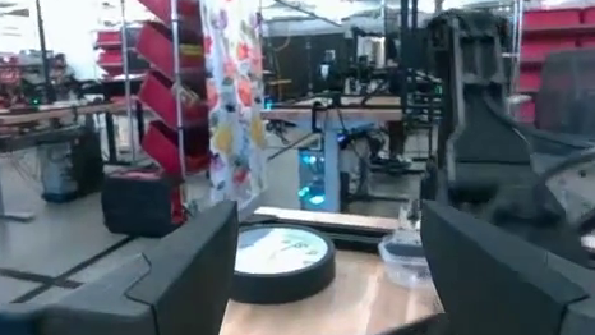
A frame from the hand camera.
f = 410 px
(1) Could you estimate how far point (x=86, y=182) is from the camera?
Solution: Looks like 3.76 meters.
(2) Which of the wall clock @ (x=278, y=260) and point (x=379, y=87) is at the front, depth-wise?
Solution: The nearer one is the wall clock @ (x=278, y=260).
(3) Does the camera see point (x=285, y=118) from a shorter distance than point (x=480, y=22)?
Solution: No
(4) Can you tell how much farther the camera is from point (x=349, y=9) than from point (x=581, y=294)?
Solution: 4.49 meters behind.
